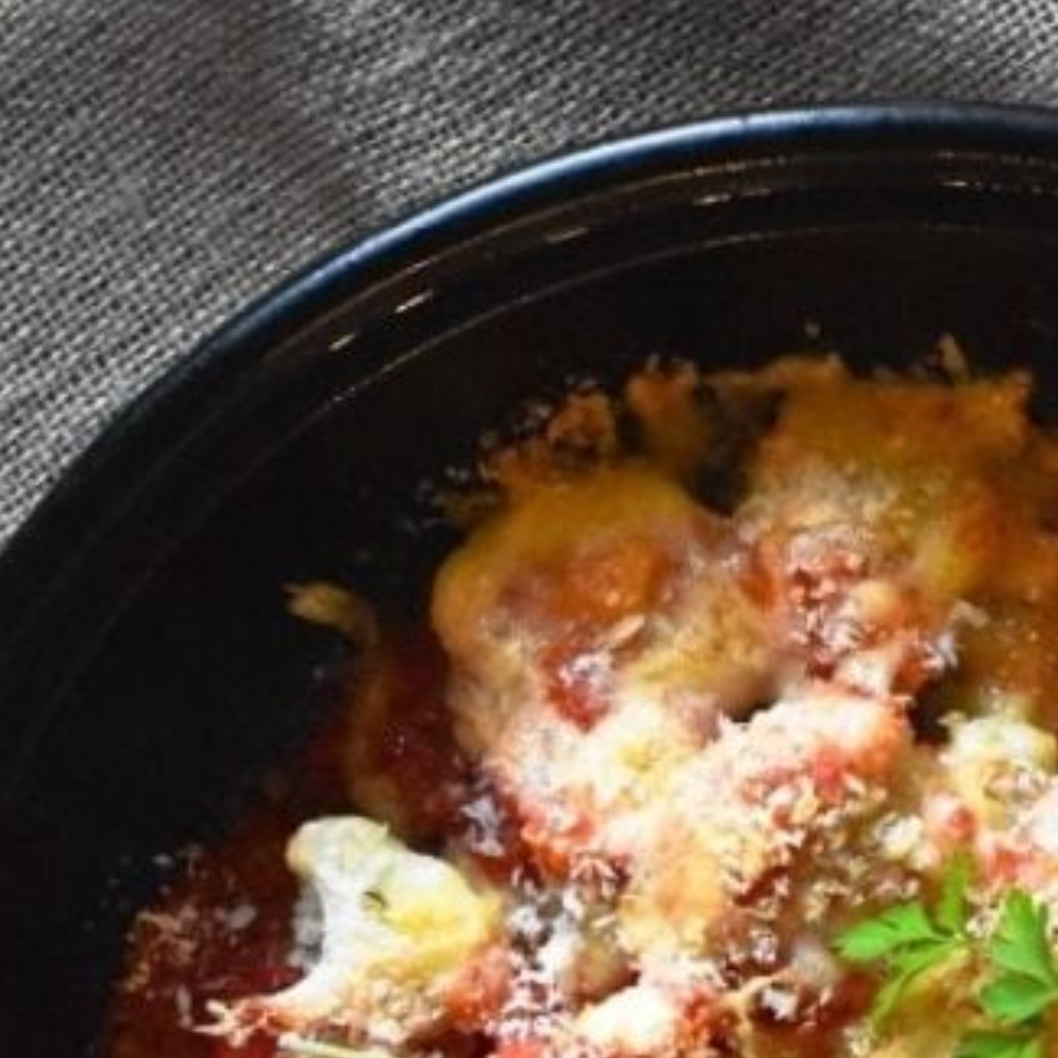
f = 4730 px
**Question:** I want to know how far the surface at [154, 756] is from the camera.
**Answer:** ~27.5in.

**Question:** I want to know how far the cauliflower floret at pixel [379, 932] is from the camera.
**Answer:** ~26.9in.

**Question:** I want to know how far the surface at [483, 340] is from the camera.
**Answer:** ~27.2in.

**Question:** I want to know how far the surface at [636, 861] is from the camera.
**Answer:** ~26.3in.

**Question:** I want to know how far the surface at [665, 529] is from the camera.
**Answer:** ~27.3in.

